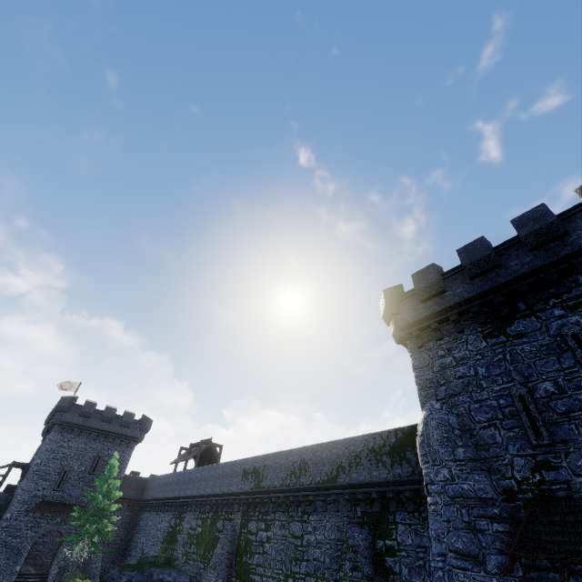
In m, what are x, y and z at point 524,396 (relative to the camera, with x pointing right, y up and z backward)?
(8.58, -3.90, -10.70)

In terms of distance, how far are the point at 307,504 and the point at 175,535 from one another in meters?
19.7

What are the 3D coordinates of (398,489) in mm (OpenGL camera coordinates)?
(5601, -10328, -15125)

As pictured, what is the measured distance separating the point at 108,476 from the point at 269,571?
21223 mm

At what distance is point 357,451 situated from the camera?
58.6ft

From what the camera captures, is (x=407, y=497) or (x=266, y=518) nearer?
(x=407, y=497)

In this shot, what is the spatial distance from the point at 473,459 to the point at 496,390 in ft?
9.14

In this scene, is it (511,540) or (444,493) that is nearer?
(511,540)

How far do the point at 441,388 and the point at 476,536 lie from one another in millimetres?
5200

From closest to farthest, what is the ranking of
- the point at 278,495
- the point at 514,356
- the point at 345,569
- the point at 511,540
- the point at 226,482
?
the point at 511,540 < the point at 514,356 < the point at 345,569 < the point at 278,495 < the point at 226,482

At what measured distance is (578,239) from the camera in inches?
449

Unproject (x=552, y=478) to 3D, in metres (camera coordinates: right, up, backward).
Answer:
(8.31, -5.97, -9.25)

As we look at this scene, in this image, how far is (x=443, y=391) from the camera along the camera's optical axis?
13102 mm

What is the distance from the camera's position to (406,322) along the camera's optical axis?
15.8 meters

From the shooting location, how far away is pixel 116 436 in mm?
38875

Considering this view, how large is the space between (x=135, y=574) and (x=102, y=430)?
20608mm

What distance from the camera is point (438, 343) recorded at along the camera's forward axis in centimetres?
1435

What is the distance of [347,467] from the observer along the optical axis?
17.9 metres

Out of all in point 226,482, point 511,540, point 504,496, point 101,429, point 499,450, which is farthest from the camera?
point 101,429

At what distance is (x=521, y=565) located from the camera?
28.8 ft

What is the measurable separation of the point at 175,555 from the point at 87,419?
19879mm

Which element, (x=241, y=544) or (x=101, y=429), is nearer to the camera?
(x=241, y=544)

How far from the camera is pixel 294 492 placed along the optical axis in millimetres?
20297
